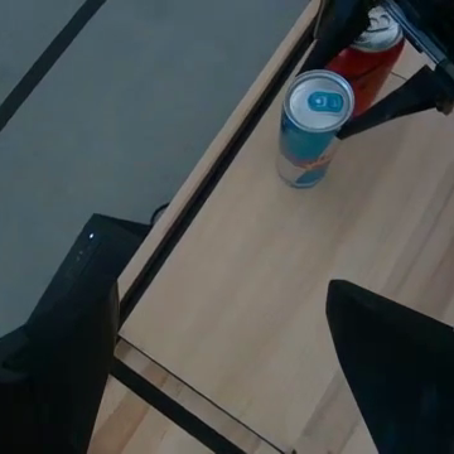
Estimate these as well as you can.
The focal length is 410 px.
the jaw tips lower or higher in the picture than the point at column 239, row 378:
higher
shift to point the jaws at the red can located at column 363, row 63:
right by 5.1 in; up by 2.8 in
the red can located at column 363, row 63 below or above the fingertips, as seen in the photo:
above
